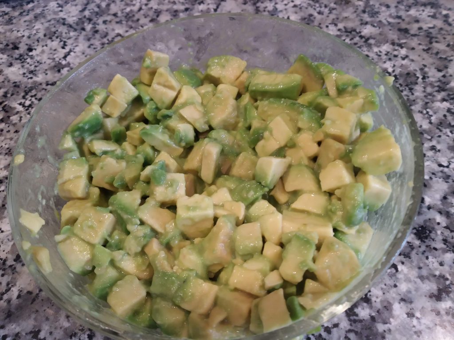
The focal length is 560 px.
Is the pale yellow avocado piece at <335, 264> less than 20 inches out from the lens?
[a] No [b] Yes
[b] Yes
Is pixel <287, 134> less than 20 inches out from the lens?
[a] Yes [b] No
[a] Yes
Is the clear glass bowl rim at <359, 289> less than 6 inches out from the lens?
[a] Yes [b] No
[b] No
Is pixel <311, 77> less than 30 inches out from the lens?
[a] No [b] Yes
[b] Yes
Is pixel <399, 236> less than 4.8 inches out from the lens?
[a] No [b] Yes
[a] No
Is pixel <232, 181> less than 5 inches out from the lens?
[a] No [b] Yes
[a] No
